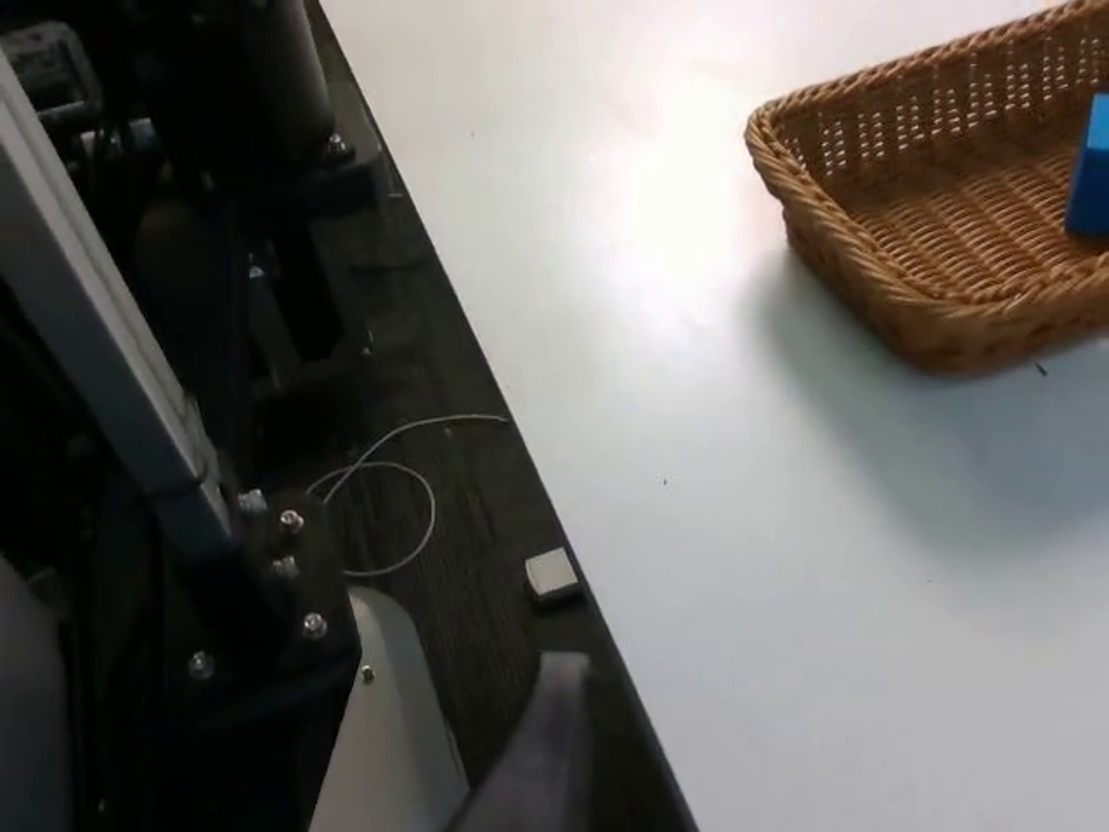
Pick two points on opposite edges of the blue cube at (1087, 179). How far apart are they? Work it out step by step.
Real size ≈ 6.0 cm
Endpoints: (1087, 120), (1087, 234)
Size in pixels = 234 − 120 = 114 px
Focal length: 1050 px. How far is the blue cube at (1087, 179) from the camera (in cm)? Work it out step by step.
Depth = focal length × real size / size in pixels = 1050 × 6.0 / 114 = 55.3 cm
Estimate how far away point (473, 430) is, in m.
1.51
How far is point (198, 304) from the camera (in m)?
0.50
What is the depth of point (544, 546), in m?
1.37
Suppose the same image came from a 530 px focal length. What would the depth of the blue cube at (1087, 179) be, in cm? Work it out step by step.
Depth = focal length × real size / size in pixels = 530 × 6.0 / 114 = 27.9 cm
